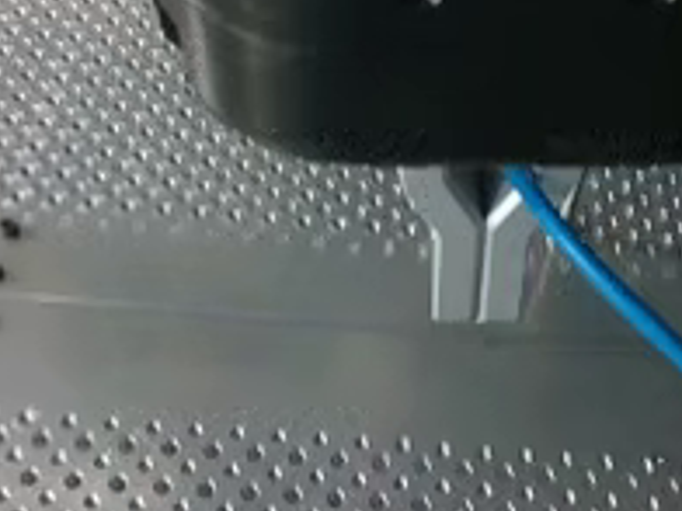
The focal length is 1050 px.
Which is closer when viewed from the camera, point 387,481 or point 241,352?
point 387,481

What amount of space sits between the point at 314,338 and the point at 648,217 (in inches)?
8.58

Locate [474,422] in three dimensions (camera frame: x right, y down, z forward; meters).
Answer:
(0.067, 0.083, 0.523)

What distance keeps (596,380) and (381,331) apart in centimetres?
11.5

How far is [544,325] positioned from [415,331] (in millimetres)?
70

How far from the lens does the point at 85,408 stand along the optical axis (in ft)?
1.70

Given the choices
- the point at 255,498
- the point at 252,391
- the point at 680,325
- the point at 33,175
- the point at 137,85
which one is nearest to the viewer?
the point at 255,498

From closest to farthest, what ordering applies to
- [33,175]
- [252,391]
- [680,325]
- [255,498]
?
1. [255,498]
2. [252,391]
3. [680,325]
4. [33,175]

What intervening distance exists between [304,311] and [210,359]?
0.06 m

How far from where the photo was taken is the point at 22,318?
1.807 feet

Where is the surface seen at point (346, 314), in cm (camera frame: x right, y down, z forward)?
(0.3, 3.1, 56.2)

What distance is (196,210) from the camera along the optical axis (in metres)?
0.60

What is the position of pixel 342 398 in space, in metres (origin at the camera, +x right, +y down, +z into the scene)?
(0.001, 0.071, 0.529)

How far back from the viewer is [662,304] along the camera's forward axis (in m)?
0.58

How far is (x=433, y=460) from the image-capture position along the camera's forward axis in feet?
1.67

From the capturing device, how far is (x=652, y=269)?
593 mm

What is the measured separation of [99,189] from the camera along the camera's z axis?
61.1 cm

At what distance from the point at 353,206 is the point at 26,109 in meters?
0.21

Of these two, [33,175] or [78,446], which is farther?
[33,175]

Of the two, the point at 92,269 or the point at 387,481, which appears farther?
the point at 92,269

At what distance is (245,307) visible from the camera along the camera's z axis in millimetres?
562

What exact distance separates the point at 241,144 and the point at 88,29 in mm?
144

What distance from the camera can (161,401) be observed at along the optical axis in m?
0.52
